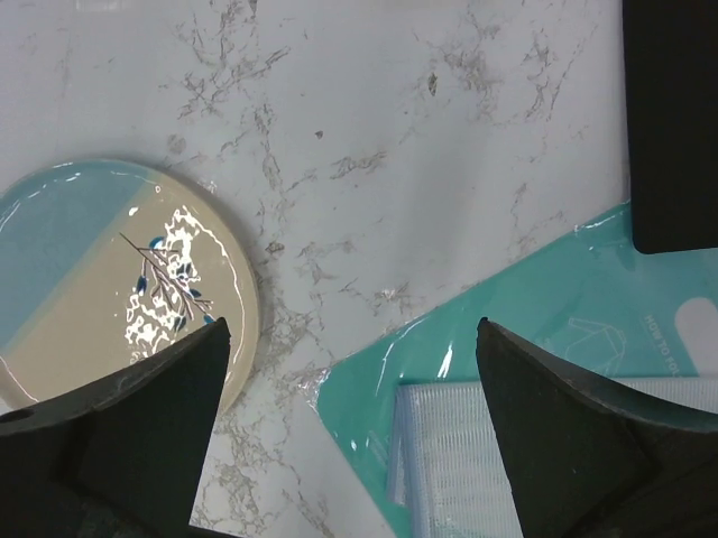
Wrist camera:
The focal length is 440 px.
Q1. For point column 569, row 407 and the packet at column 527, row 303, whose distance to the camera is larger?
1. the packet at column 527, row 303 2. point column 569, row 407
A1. 1. the packet at column 527, row 303

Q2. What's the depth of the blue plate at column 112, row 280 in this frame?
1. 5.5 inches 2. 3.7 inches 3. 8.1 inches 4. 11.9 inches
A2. 4. 11.9 inches

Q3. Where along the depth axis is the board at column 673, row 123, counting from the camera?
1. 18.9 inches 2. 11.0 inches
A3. 2. 11.0 inches

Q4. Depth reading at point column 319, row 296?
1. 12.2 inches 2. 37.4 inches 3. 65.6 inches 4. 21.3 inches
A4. 1. 12.2 inches

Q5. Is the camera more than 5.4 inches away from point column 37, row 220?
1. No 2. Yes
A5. 2. Yes

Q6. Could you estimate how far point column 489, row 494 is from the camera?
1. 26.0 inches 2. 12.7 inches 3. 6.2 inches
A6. 2. 12.7 inches

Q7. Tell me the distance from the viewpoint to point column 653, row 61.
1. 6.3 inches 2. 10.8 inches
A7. 2. 10.8 inches

